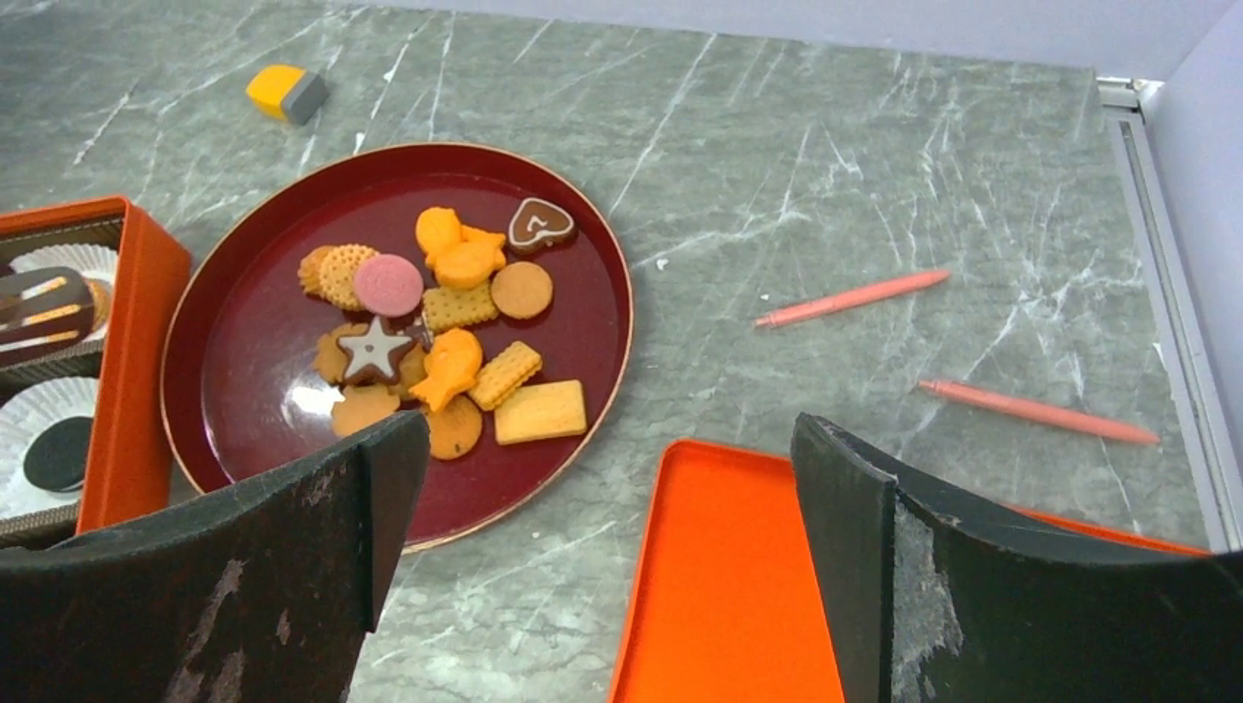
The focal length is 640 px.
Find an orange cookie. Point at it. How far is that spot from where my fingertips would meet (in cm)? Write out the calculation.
Where the fingertips would meet: at (608, 428), depth ≈ 14.9 cm
Orange cookie: at (524, 281), depth ≈ 43.4 cm
Forward = object depth - fingertip depth = 43.4 - 14.9 = 28.5 cm
Right of the fingertips ≈ -6.8 cm
Down from the fingertips ≈ -6.4 cm
Total distance = √(forward² + right² + down²) = √(28.5² + (-6.8)² + (-6.4)²) = 30.0 cm
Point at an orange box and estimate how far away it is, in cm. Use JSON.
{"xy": [106, 220], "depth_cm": 42.6}
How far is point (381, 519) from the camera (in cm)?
12.3
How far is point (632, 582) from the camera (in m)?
0.359
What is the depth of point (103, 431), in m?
0.347
